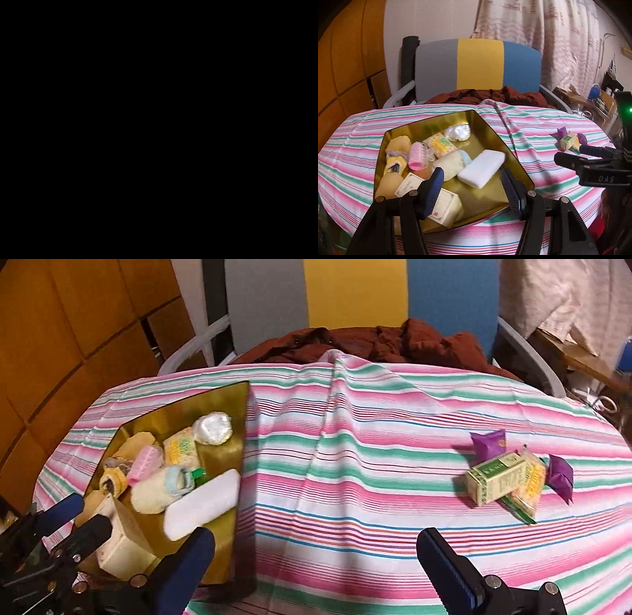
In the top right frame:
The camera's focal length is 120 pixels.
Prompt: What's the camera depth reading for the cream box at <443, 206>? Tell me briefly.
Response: Its depth is about 0.143 m.

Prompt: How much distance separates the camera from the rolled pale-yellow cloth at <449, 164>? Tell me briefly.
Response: About 0.210 m.

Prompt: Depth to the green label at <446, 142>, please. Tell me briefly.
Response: Roughly 0.295 m.

